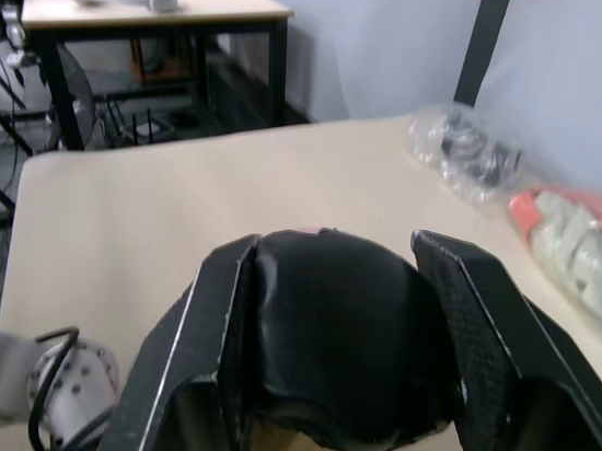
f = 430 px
d_depth(pixel (x=461, y=176), pixel (x=27, y=273)): 18.1 cm
camera range to pixel (x=213, y=287): 7.0 cm
deeper object, pixel (x=31, y=227) vs pixel (x=267, y=409): pixel (x=31, y=227)
